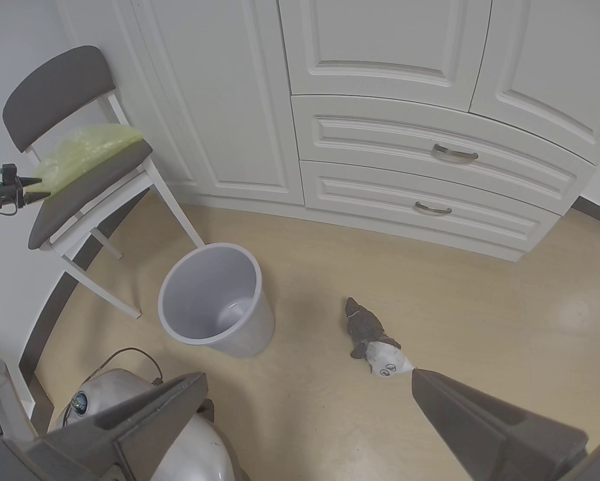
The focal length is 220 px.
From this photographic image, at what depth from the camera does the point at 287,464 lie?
1.179ft

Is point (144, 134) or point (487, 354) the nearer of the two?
point (487, 354)

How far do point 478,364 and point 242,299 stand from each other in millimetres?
706

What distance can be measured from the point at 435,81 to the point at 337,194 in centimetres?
40.9

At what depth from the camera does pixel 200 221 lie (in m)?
0.917

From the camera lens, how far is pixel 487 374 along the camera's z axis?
0.417 m

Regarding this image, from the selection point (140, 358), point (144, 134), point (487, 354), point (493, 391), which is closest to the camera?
point (493, 391)

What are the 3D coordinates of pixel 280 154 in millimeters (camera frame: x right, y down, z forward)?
(-56, -251, 636)

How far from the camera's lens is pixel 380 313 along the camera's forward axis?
57.9cm

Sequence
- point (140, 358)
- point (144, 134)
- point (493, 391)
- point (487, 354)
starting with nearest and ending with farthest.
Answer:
point (493, 391), point (487, 354), point (140, 358), point (144, 134)

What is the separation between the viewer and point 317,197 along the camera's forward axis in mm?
724

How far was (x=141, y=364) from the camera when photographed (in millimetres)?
541

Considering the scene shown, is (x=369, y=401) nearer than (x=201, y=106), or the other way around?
(x=369, y=401)

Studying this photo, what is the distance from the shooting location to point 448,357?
1.540 feet

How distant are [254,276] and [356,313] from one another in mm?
253

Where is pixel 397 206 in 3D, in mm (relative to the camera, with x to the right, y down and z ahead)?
(294, -107, 641)

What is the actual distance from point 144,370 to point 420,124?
100.4 centimetres

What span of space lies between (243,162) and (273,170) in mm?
107

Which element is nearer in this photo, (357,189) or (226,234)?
(357,189)

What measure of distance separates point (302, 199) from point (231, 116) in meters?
0.339

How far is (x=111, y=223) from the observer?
3.157 feet

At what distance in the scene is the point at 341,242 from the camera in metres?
0.759

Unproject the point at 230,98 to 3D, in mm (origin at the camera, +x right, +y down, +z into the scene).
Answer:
(-183, -381, 529)
